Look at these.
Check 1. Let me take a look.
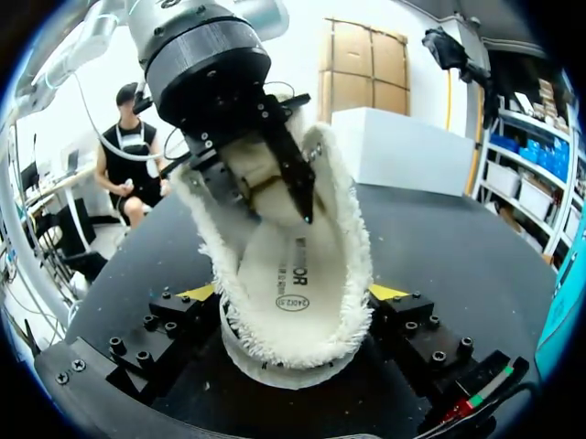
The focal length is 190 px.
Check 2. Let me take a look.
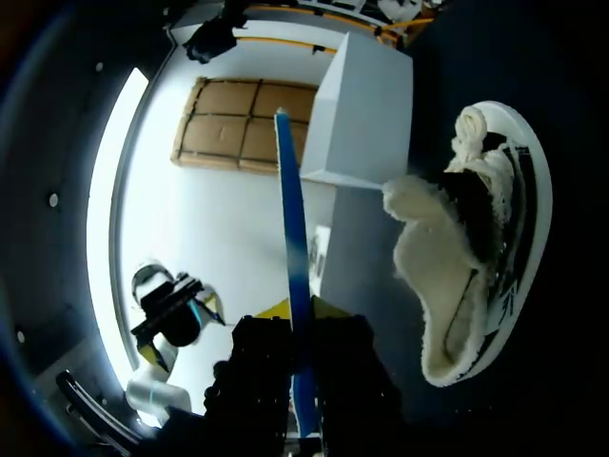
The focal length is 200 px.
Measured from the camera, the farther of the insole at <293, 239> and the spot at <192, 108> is the spot at <192, 108>.
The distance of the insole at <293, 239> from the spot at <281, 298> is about one hundred sixty-three centimetres.
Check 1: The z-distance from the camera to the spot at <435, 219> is twenty-three centimetres.
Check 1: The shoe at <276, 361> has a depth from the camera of six centimetres.
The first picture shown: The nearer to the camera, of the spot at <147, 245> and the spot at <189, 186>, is the spot at <189, 186>.
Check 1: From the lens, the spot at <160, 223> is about twenty centimetres away.
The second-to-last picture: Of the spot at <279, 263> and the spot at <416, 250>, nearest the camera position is the spot at <279, 263>.
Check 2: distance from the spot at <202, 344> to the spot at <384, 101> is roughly two hundred three centimetres
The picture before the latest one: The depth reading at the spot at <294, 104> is fourteen centimetres.
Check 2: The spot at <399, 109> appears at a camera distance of twenty-eight centimetres.
